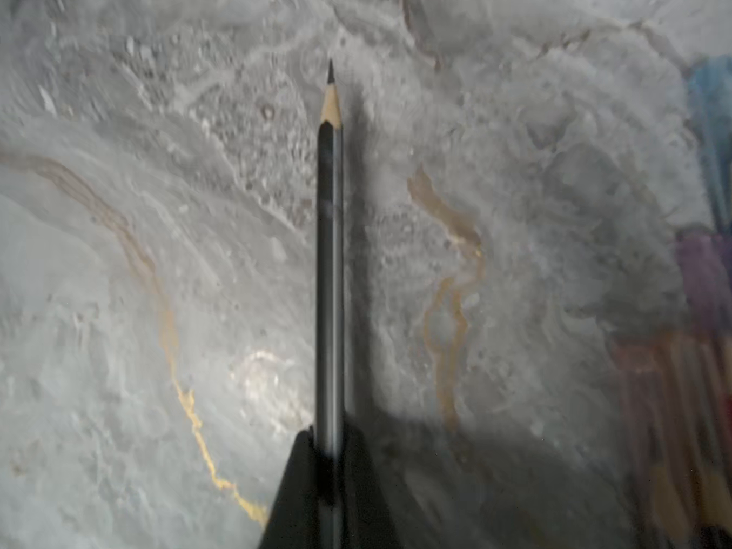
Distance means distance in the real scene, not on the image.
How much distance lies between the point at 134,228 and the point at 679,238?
15.6 centimetres

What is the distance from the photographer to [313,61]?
0.11 m

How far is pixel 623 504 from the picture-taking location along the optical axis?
0.308 ft

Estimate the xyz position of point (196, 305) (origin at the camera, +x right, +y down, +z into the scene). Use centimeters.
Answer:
(-5.3, 0.9, 11.0)

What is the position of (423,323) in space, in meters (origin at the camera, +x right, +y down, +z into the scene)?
(0.015, 0.012, 0.102)

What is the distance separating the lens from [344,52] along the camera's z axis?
110mm

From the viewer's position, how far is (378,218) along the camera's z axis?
10.5 cm

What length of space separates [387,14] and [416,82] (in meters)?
0.02

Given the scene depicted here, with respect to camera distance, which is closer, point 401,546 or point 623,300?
point 401,546

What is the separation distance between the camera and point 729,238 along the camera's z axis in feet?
0.30

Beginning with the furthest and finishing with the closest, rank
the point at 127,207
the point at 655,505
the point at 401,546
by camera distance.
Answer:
the point at 127,207 > the point at 655,505 > the point at 401,546

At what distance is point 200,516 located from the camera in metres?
0.11

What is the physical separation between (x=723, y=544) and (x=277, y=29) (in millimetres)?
167

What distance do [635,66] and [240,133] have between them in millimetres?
114

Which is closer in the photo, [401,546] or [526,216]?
[401,546]

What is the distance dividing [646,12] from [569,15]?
19 millimetres

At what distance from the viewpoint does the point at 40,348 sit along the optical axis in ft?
0.38

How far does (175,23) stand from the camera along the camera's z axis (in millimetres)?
118

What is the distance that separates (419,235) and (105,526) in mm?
125

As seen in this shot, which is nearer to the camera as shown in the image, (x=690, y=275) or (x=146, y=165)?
(x=690, y=275)

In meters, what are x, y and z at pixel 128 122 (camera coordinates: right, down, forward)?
(-0.083, -0.050, 0.118)

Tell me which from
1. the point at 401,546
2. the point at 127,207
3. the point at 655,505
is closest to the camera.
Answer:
the point at 401,546

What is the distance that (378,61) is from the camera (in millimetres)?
108
